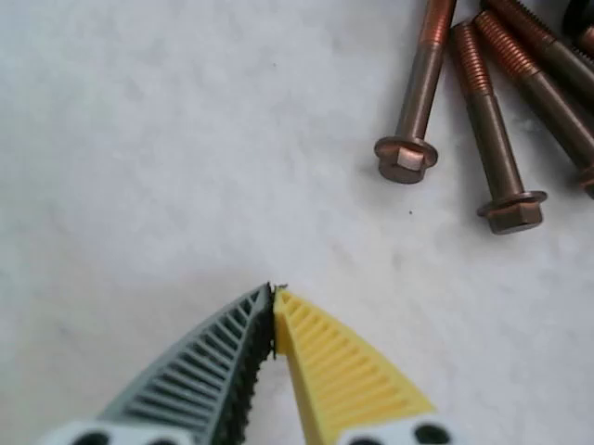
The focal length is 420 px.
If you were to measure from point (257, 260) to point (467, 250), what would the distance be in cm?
7.2

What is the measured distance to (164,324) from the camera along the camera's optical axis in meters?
0.15

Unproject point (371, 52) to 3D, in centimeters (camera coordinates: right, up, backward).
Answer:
(2.8, 6.4, -15.6)

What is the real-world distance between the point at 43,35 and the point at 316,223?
132mm

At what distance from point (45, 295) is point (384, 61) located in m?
0.15

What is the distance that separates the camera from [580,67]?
13.8 cm

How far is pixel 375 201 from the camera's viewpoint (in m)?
0.15

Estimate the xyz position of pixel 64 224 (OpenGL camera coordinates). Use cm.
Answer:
(-8.5, 0.0, -15.4)

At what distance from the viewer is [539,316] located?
13.8 centimetres

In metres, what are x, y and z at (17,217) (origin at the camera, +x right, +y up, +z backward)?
(-0.104, 0.003, -0.156)

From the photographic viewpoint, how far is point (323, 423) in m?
0.08

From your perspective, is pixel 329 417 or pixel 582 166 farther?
pixel 582 166

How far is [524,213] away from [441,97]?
0.05m

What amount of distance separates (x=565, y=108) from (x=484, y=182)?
34 mm

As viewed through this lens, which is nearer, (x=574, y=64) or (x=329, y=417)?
(x=329, y=417)

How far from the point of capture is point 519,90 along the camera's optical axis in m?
0.15

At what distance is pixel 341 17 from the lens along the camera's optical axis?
159 mm

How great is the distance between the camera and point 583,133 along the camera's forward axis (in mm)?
136

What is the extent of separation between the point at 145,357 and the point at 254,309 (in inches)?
2.09

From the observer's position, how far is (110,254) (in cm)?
15.1
